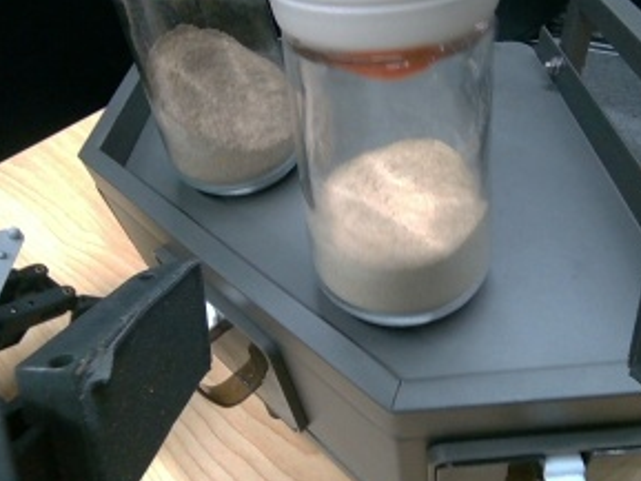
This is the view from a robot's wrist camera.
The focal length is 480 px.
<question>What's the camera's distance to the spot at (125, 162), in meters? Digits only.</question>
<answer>0.271</answer>
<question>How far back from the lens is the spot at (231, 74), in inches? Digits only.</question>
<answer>7.9</answer>
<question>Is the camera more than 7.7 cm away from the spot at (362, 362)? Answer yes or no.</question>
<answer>Yes.</answer>
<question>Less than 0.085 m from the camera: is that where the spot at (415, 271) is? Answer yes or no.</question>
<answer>No.</answer>
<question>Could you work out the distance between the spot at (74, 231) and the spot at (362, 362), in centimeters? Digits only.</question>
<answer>33.9</answer>
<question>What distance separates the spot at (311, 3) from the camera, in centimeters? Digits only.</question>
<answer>10.9</answer>
